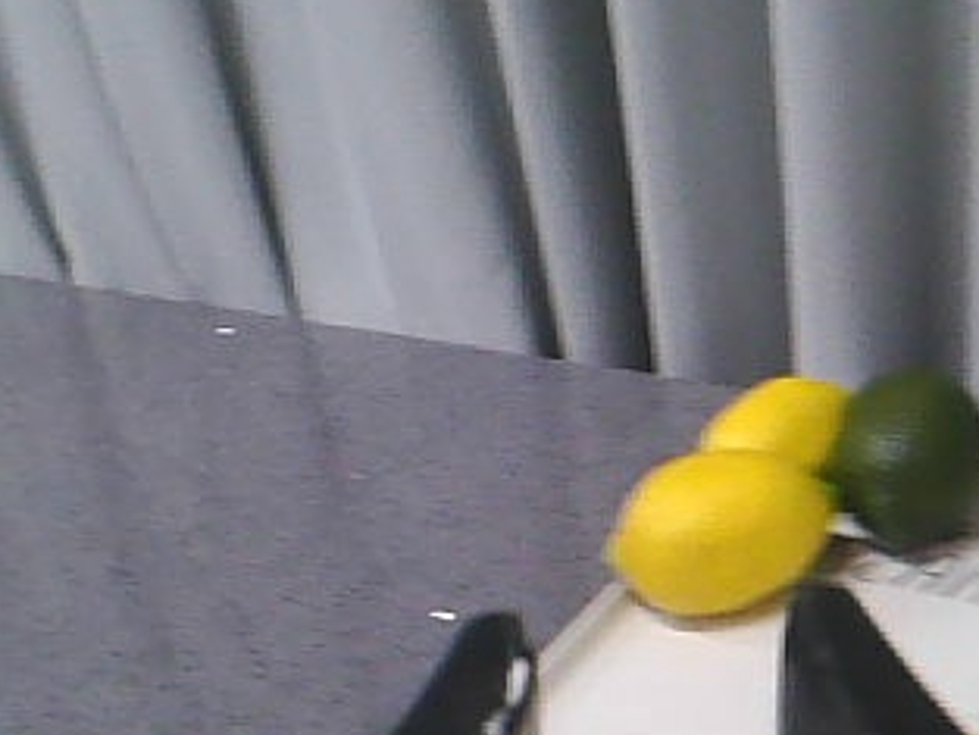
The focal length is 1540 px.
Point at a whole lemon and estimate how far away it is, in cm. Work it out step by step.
Pixel: (724, 527)
Endpoints: (614, 533), (827, 533)
Size in pixels = 827 - 614 = 213 px
Physical size: about 8.5 cm
Depth = focal length * physical size / size in pixels = 1540 * 8.5 / 213 = 61.5 cm
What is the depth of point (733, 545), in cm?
59.6
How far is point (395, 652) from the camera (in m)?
0.646
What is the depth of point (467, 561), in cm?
69.8
